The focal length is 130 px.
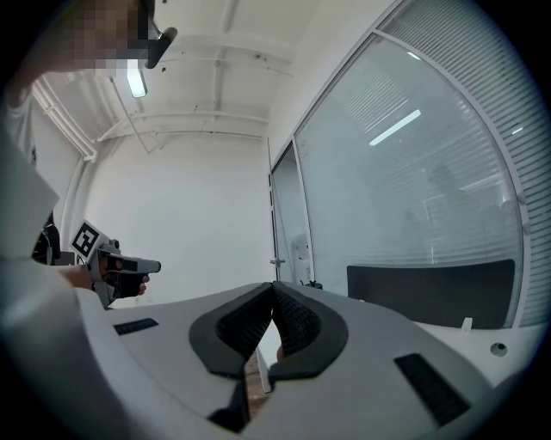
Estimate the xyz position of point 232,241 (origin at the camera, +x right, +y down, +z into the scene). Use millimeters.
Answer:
(-690, 386, 2015)

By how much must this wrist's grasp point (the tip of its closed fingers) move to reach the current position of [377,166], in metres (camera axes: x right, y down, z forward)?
(0.574, -0.340, 0.476)

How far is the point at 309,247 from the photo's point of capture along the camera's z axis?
1.159 m

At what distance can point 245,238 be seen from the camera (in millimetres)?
2100

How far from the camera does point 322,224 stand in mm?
1023

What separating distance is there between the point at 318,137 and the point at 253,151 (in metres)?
1.829

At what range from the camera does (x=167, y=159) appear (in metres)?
1.864

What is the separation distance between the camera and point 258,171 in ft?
7.994

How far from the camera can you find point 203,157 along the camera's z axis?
2106 mm

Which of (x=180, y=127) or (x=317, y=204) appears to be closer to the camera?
(x=317, y=204)

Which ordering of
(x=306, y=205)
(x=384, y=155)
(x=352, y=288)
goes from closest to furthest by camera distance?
(x=384, y=155)
(x=352, y=288)
(x=306, y=205)

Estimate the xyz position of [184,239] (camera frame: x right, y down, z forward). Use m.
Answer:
(-1.403, 0.333, 1.775)

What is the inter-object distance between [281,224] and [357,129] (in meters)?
1.762

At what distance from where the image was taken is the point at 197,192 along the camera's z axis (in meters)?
1.973

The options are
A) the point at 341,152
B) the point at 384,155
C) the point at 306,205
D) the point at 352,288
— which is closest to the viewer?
the point at 384,155

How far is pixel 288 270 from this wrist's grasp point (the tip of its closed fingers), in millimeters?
2151

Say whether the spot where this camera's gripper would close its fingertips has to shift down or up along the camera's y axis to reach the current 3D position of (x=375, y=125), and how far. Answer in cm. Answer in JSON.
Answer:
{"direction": "up", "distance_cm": 58.6}

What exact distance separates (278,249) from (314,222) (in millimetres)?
1162

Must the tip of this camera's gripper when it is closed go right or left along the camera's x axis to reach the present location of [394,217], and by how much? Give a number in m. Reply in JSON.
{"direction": "right", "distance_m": 0.604}

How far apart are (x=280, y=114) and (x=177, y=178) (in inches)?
78.46

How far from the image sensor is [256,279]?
2011 mm

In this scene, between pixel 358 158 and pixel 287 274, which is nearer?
pixel 358 158

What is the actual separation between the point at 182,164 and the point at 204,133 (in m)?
0.794

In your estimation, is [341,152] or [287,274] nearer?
[341,152]

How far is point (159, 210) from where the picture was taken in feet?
5.605

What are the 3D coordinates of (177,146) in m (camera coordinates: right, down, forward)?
(-1.858, -1.372, 1.962)

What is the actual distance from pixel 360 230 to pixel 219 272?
1.959m
